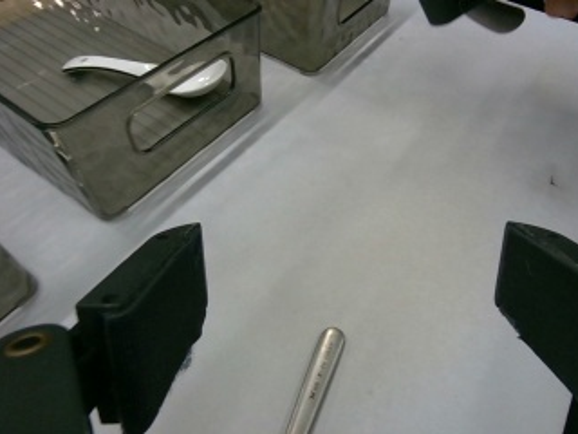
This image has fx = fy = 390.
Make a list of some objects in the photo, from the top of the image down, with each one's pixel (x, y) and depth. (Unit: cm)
1. transparent gray plastic bin: [306, 35], 31.2 cm
2. white spoon: [206, 80], 28.1 cm
3. silver metal utensil handle: [316, 380], 19.5 cm

